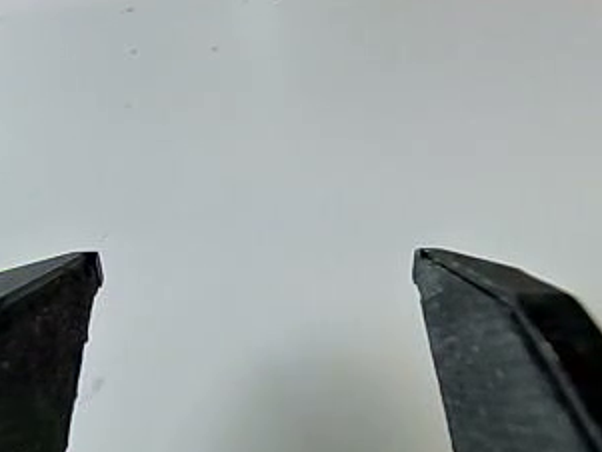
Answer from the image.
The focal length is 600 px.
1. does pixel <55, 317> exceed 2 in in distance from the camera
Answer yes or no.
Yes
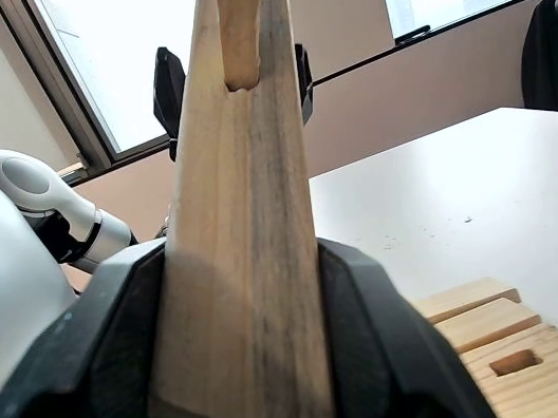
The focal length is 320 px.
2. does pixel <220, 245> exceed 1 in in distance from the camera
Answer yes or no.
Yes
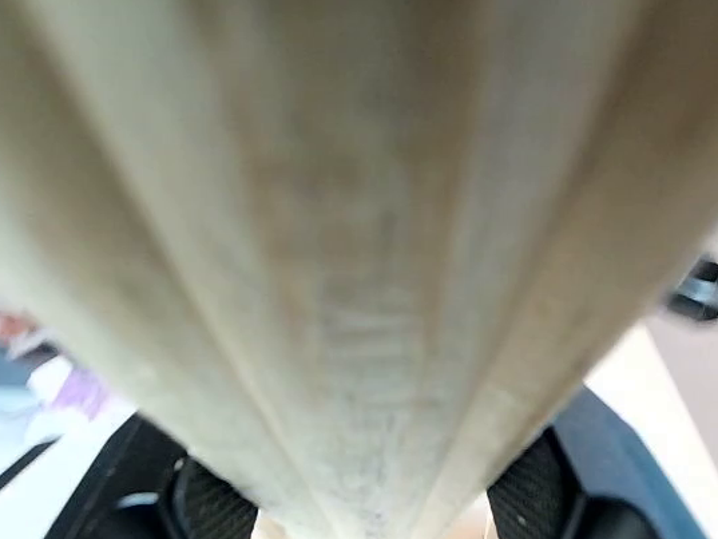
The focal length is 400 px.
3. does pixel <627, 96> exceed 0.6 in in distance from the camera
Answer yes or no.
Yes
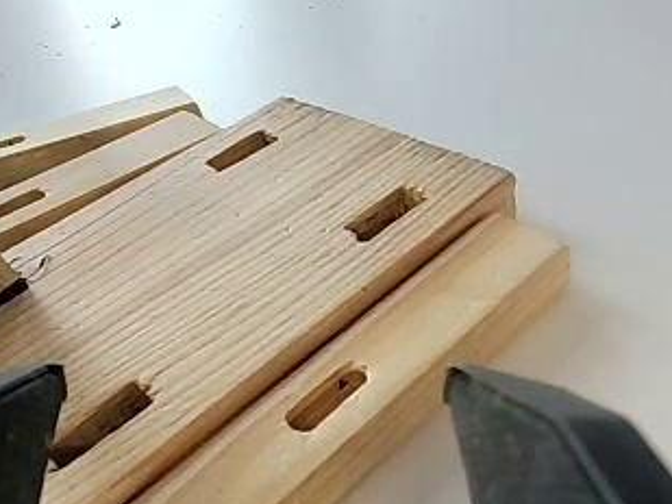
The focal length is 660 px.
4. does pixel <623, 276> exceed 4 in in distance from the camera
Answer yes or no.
Yes
